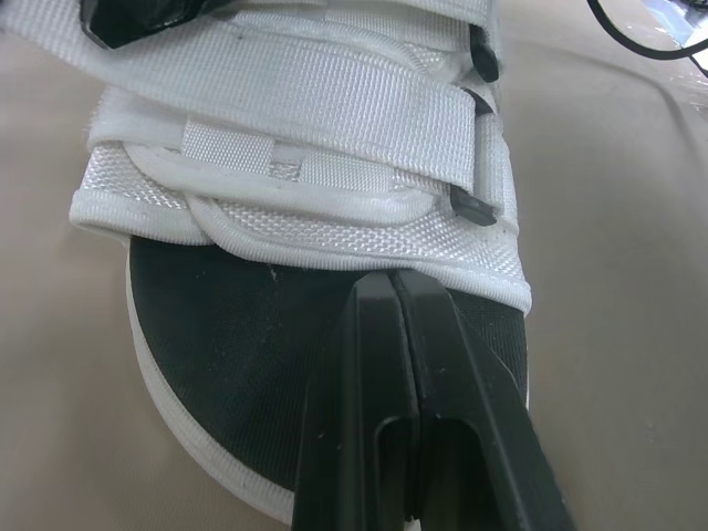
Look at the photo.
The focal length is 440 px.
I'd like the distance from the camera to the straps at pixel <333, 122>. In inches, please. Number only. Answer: 3.8
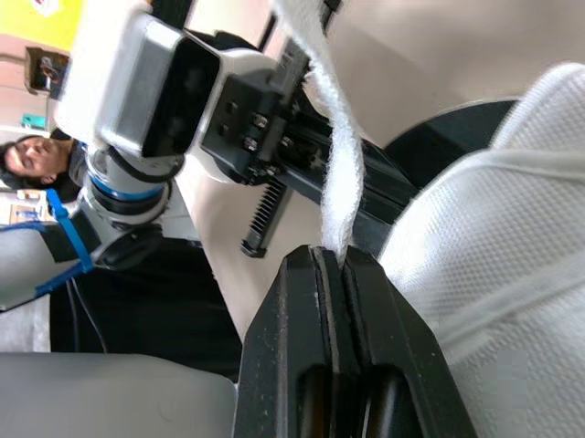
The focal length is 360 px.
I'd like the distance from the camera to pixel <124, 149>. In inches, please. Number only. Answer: 4.6
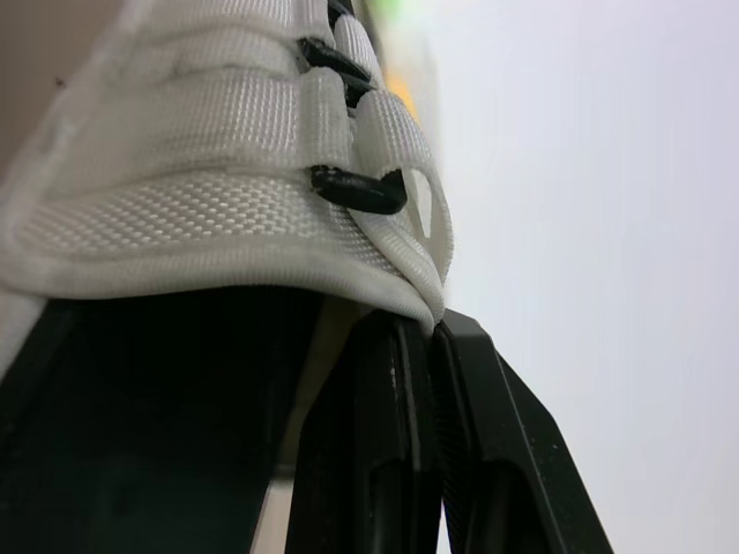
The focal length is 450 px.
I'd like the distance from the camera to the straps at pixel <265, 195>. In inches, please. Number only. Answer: 2.7
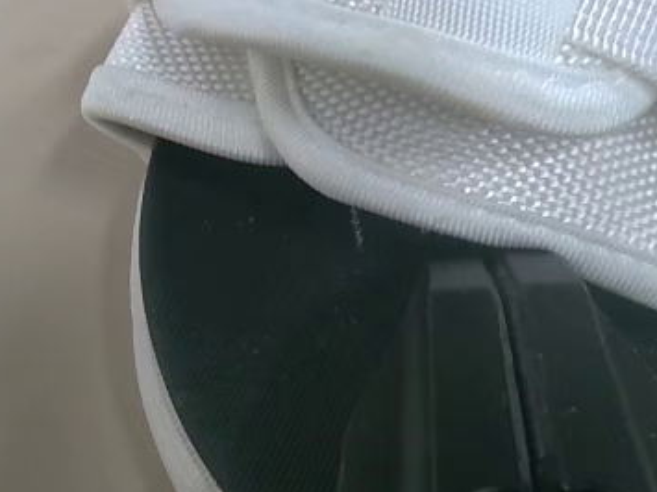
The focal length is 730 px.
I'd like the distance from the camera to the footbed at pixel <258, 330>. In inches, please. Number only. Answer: 3.8
